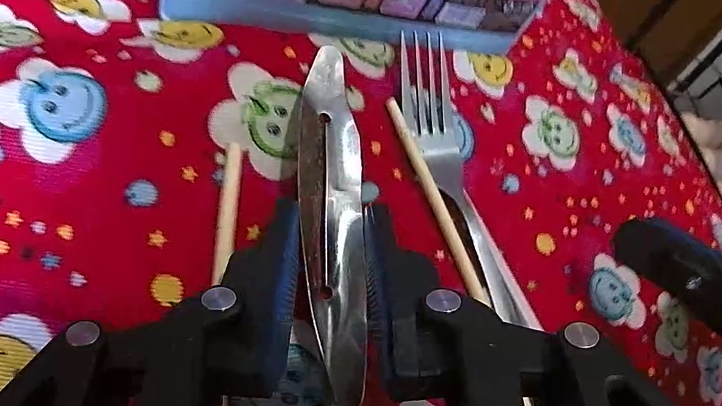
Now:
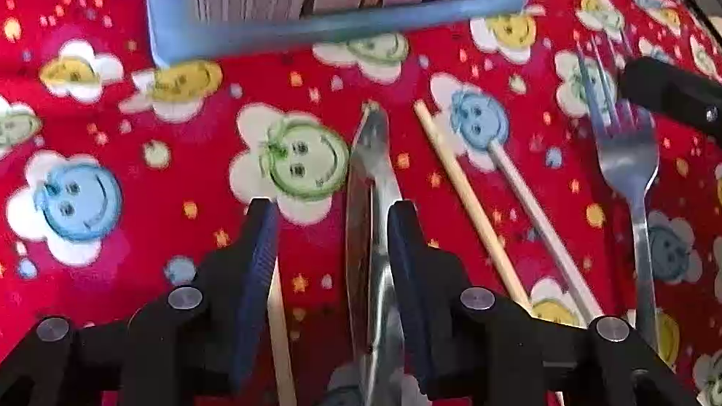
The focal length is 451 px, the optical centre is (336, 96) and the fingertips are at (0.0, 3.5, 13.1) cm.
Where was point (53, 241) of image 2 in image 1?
[28, 133]
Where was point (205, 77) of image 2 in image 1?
[206, 34]
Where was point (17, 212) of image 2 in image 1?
[1, 99]
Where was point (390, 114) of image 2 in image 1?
[366, 102]
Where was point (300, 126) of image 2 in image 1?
[284, 91]
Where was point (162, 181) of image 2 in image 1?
[147, 106]
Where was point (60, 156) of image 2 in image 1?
[55, 64]
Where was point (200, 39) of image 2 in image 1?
[209, 2]
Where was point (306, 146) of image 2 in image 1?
[286, 111]
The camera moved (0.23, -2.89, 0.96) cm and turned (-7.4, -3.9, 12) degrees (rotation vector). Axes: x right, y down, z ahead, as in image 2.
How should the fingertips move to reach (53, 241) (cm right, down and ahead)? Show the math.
In image 1: (28, 133)
Lens distortion: too large to triangulate
Depth by eye: about 11.1 cm
Right of the camera: about -8.5 cm
Down from the camera: about 4.3 cm
From the fingertips = (right, down, depth) - fingertips = (-8.5, 4.3, 11.1) - (0.0, 3.5, 13.1) = (-8.5, 0.8, -2.0) cm
Is that point where the fingertips would close? no
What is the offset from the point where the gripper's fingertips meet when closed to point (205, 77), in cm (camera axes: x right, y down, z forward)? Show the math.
In image 1: (206, 34)
Lens distortion: small
With the camera's turn undone = (206, 34) rotated by (7.4, 3.9, -12) degrees = (220, 1)
Disparity in y = 1 - 77 = -76 px
Pixels from centre = 1 - 96 = -95 px
Depth = (focal length * move down - pixels from centre * move ahead) / disparity = (451 * (-2.89) - (-95) * 0.96) / (-76) = (-1303.39 - (-91.2)) / (-76) = -1212.19 / (-76) = 15.9 cm
Right of the camera: about -4.8 cm
Down from the camera: about -0.7 cm
From the fingertips = (right, down, depth) - fingertips = (-4.8, -0.7, 15.9) - (0.0, 3.5, 13.1) = (-4.8, -4.2, 2.8) cm
Is that point where the fingertips would close? no
